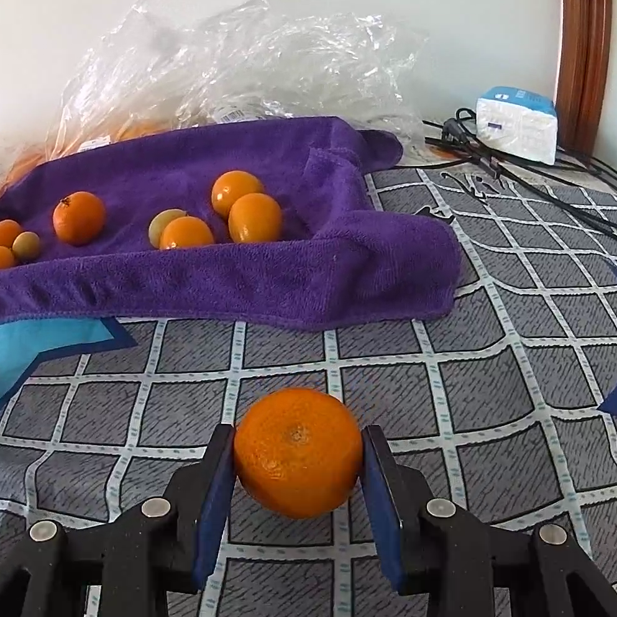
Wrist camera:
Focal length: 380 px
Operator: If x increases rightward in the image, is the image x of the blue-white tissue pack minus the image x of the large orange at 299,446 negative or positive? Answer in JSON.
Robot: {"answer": "positive"}
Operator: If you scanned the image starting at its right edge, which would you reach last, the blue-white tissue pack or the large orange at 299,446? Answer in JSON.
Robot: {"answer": "the large orange"}
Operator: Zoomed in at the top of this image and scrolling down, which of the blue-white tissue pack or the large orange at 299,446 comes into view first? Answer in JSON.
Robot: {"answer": "the blue-white tissue pack"}
